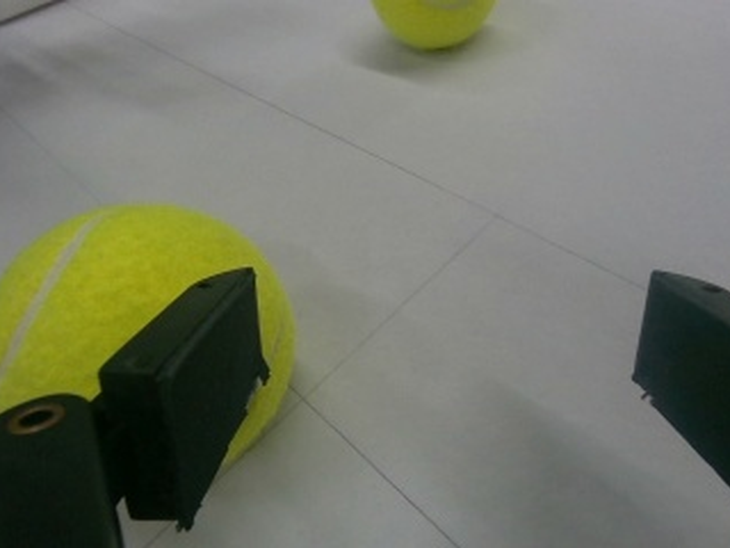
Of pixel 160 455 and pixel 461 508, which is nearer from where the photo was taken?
pixel 160 455

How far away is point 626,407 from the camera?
0.411 feet

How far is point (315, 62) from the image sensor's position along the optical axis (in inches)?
10.85

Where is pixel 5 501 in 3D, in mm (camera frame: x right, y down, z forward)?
(-36, 23, 53)

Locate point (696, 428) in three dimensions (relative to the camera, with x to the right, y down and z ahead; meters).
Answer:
(0.053, 0.025, 0.075)

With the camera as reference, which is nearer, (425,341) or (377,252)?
(425,341)

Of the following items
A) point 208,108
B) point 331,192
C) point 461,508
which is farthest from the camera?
point 208,108

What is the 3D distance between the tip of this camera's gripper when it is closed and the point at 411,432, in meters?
0.043

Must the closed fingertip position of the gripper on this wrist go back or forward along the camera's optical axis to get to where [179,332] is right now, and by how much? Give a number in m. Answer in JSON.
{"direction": "back", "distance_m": 0.039}

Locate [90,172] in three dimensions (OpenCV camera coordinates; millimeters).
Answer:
(-130, -48, 245)

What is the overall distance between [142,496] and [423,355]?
9.3 cm

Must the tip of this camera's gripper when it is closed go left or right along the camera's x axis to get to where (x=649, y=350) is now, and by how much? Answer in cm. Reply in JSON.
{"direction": "right", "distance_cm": 3.4}

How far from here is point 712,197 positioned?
164 millimetres

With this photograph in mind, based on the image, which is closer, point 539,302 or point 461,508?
point 461,508

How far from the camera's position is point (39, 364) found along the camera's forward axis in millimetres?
97

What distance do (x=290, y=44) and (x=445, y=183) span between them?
16.2 cm

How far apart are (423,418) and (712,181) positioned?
13.5cm

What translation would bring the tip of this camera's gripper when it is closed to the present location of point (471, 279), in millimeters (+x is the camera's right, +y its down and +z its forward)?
(18, -5, 50)

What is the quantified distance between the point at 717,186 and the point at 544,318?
0.086 meters

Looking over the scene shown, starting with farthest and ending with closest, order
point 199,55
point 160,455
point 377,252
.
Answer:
point 199,55, point 377,252, point 160,455

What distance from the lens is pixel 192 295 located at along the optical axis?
8.5 cm

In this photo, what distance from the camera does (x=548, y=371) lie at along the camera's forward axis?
0.136 meters

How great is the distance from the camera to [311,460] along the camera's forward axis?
0.441 feet

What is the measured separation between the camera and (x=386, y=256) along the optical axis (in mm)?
175

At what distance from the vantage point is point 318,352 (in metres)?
0.156

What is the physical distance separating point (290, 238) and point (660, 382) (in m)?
0.137
